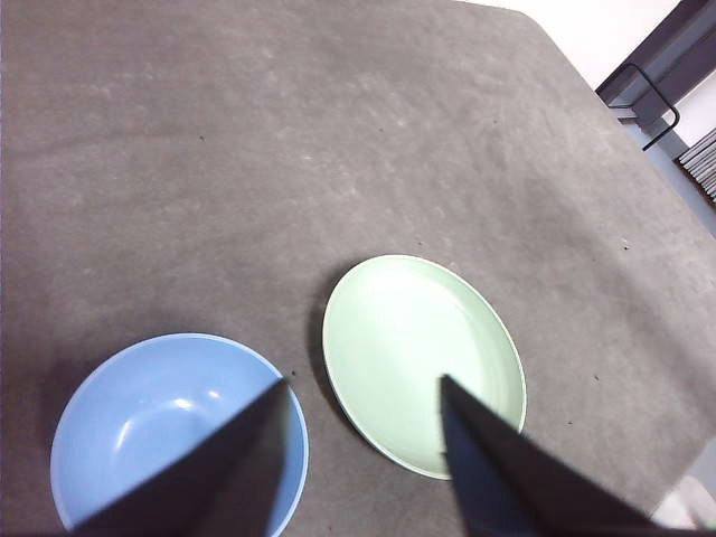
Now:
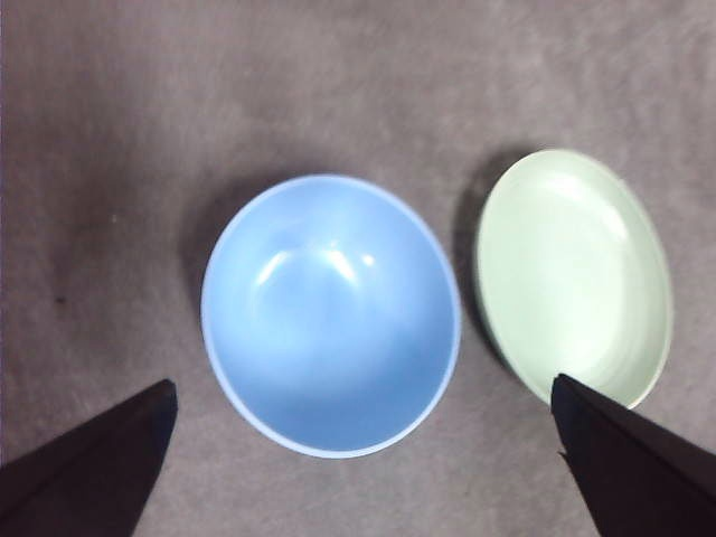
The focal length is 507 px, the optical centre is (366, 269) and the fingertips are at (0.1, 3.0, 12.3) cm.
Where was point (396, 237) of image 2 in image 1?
[239, 371]
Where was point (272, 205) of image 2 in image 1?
[108, 377]
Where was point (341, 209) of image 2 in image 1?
[181, 362]
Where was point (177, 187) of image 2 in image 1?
[34, 385]
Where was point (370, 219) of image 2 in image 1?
[212, 363]
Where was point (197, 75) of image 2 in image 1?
[41, 285]
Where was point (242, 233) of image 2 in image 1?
[83, 409]
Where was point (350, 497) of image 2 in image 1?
out of view
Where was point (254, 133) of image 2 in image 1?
[101, 318]
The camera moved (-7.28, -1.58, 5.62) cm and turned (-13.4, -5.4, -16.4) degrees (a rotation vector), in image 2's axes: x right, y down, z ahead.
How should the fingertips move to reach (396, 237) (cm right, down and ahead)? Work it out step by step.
Match in image 1: (239, 371)
Lens distortion: small
With the camera's turn undone = (239, 371) rotated by (13.4, 5.4, 16.4) degrees = (283, 220)
Disparity in x = 283 - 396 = -113 px
Pixels from centre = 283 - 366 = -83 px
Depth = (focal length × move right - pixels from centre × move ahead) / disparity = (507 × (-7.28) - (-83) × 5.62) / (-113) = (-3690.96 - (-466.46)) / (-113) = -3224.5 / (-113) = 28.5 cm
Right of the camera = (x - centre x) × depth / focal length = (396 - 366) × 28.5 / 507 = 1.7 cm
Down from the camera = (y - centre y) × depth / focal length = (237 - 269) × 28.5 / 507 = -1.8 cm
Offset = (right, down, depth) - fingertips = (1.7, -1.8, 28.5) - (0.1, 3.0, 12.3) = (1.6, -4.8, 16.2) cm
Would the fingertips close on that exact spot? no
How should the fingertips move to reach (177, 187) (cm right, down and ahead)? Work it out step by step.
Match in image 1: (34, 385)
Lens distortion: small
With the camera's turn undone = (34, 385) rotated by (13.4, 5.4, 16.4) degrees = (98, 178)
Disparity in x = 98 - 177 = -79 px
Pixels from centre = 98 - 366 = -268 px
Depth = (focal length × move right - pixels from centre × move ahead) / disparity = (507 × (-7.28) - (-268) × 5.62) / (-79) = (-3690.96 - (-1506.16)) / (-79) = -2184.8 / (-79) = 27.7 cm
Right of the camera = (x - centre x) × depth / focal length = (177 - 366) × 27.7 / 507 = -10.3 cm
Down from the camera = (y - centre y) × depth / focal length = (187 - 269) × 27.7 / 507 = -4.5 cm
Offset = (right, down, depth) - fingertips = (-10.3, -4.5, 27.7) - (0.1, 3.0, 12.3) = (-10.4, -7.5, 15.4) cm
Would the fingertips close on that exact spot? no
